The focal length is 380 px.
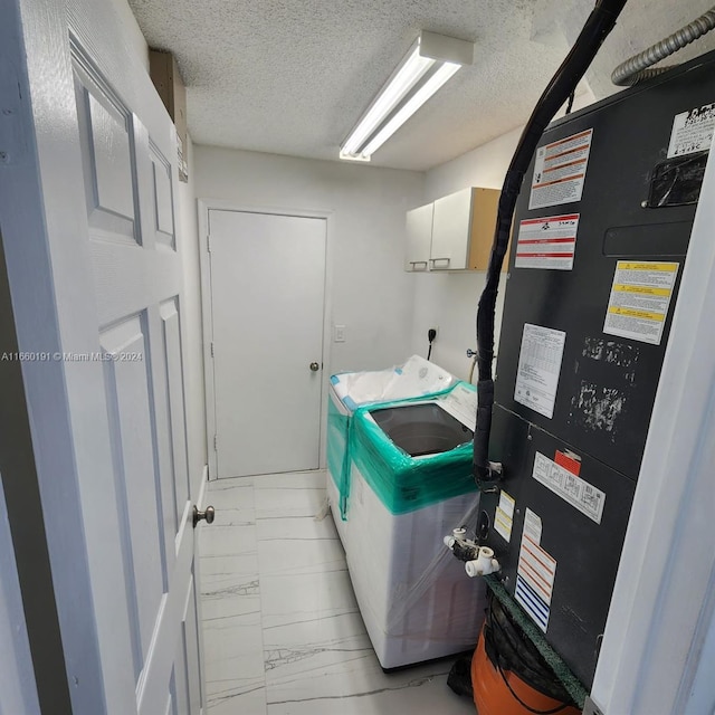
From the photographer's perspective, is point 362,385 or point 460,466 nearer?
point 460,466

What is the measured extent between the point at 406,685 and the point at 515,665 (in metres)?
0.69

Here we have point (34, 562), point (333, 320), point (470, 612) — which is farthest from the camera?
point (333, 320)

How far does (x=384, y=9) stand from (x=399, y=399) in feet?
5.48

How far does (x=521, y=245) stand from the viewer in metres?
0.90

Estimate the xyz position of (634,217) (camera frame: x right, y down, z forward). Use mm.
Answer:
(468, -237, 639)

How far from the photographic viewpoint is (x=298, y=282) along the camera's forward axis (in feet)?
9.46

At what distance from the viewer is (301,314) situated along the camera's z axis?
2.94 meters

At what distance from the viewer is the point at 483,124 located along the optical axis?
1954mm

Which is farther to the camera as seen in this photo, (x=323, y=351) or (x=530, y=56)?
(x=323, y=351)

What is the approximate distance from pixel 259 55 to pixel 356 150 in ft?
3.18

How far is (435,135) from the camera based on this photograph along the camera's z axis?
2143 millimetres

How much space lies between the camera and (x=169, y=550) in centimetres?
84

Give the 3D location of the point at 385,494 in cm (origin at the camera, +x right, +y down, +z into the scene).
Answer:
(12, 55, 152)

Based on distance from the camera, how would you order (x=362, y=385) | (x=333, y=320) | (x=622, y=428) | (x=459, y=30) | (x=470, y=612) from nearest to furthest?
1. (x=622, y=428)
2. (x=459, y=30)
3. (x=470, y=612)
4. (x=362, y=385)
5. (x=333, y=320)

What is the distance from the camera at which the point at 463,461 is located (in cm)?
149

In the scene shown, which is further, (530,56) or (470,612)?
(470,612)

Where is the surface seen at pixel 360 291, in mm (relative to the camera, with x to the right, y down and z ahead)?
(22, -534, 3027)

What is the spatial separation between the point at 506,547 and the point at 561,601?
6.8 inches

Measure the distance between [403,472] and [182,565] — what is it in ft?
2.58

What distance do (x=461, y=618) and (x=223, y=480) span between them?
6.67ft

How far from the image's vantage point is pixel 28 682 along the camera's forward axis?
1.27 ft

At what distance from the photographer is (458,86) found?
62.1 inches
